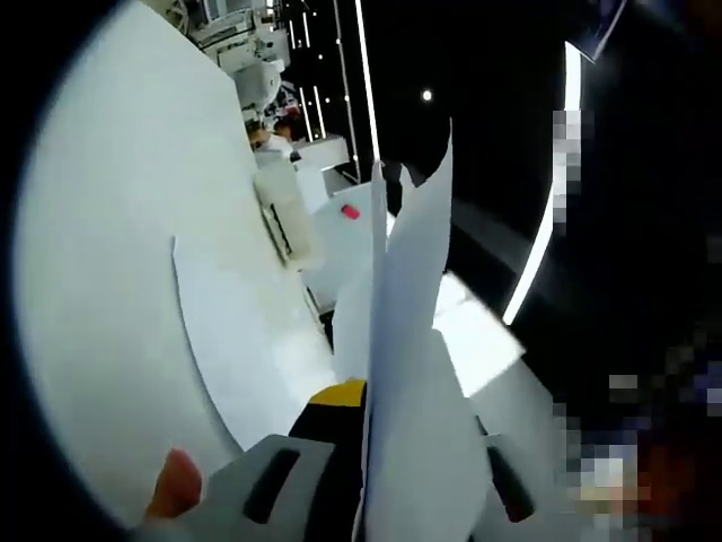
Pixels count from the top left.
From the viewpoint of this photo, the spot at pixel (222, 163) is 0.34 m away.
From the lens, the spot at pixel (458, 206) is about 3.11 m away.
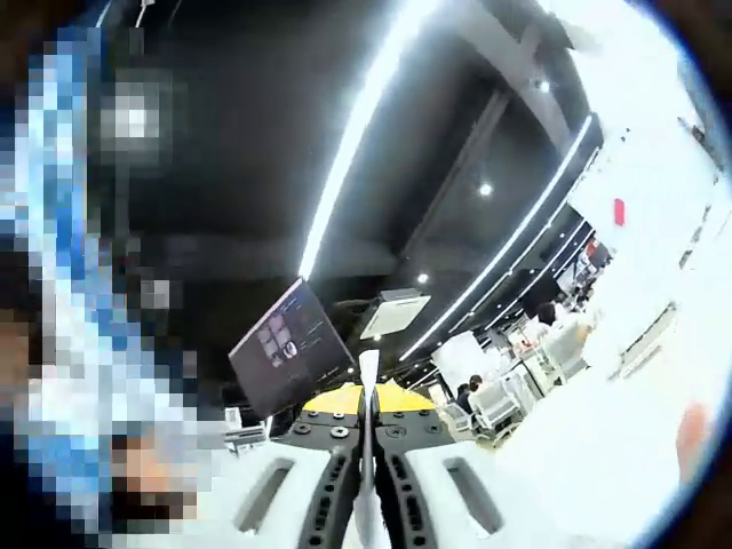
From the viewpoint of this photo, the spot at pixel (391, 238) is 2.93 m away.
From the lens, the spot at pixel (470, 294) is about 4.92 m away.
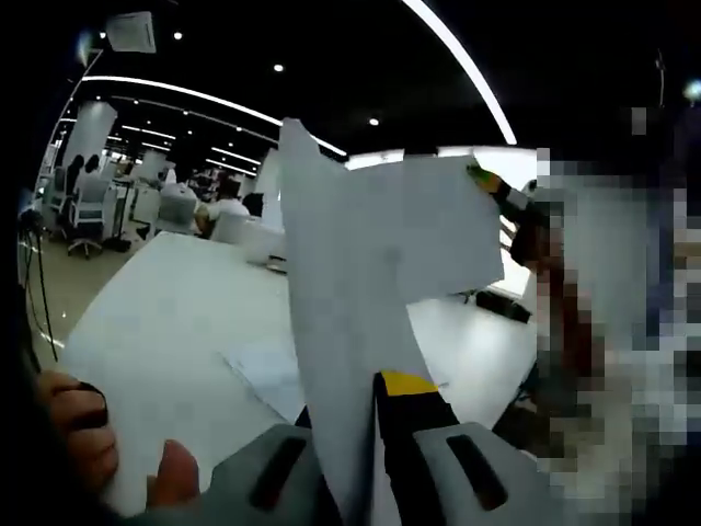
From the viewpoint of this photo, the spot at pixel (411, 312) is 0.86 m away.
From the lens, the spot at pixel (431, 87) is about 2.17 m away.
